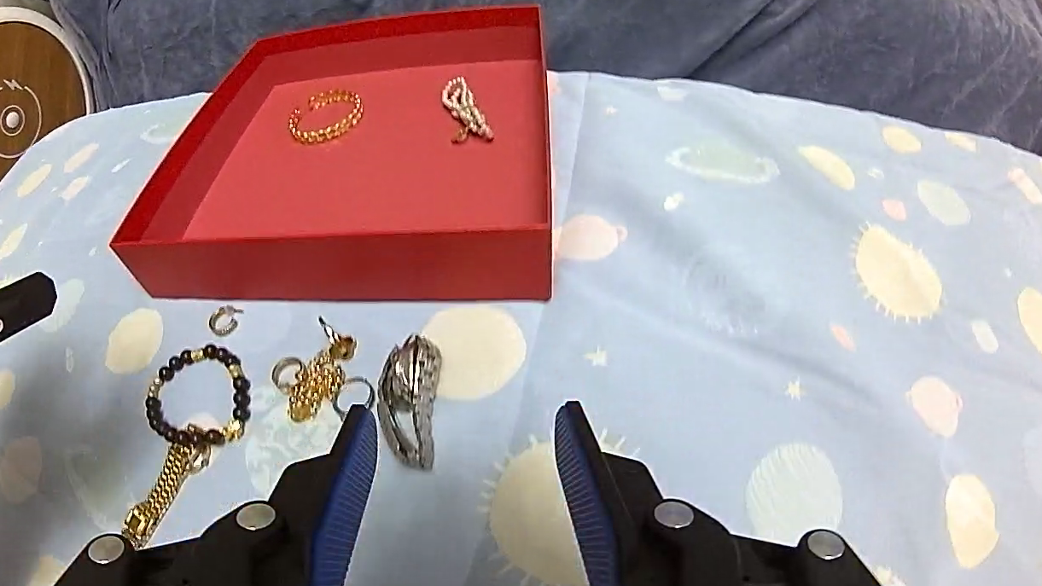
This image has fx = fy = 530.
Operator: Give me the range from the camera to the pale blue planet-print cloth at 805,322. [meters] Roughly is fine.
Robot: 0.21m
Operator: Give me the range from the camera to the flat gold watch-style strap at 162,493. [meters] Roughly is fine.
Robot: 0.20m
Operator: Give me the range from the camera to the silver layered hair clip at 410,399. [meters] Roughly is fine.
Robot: 0.21m
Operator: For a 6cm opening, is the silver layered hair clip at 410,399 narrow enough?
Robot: Yes
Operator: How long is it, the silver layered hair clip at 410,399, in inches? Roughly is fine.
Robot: 2in
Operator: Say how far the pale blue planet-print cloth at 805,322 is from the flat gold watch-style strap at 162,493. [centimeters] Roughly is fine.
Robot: 32cm
